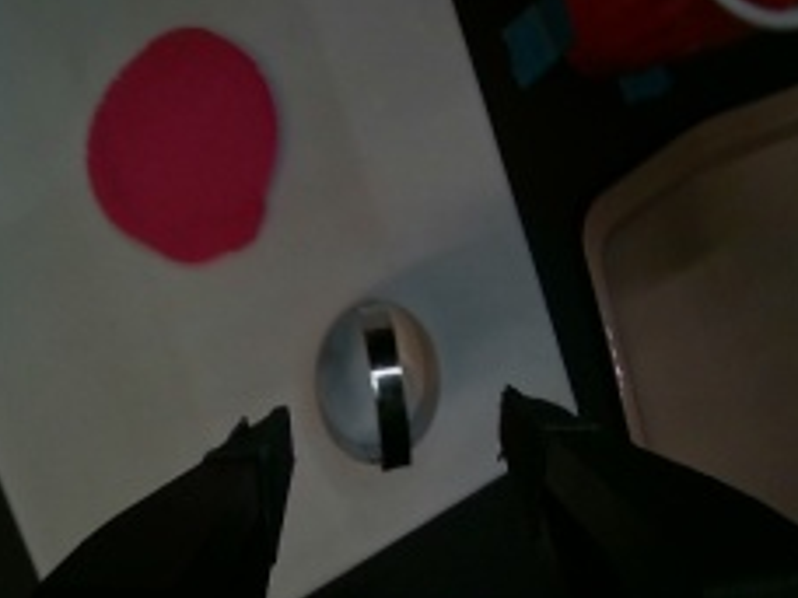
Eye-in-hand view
width check, the red dough disc vs 13 centimetres: is it wider
True or false?
=> False
i need the depth for the white cutting board
[centimetres] No need to be exact. Write numbers in words.
=> Twenty-six centimetres
Depth reading at the pink tray (centimetres)? No need to be exact. Write numbers in words.
=> Twenty-eight centimetres
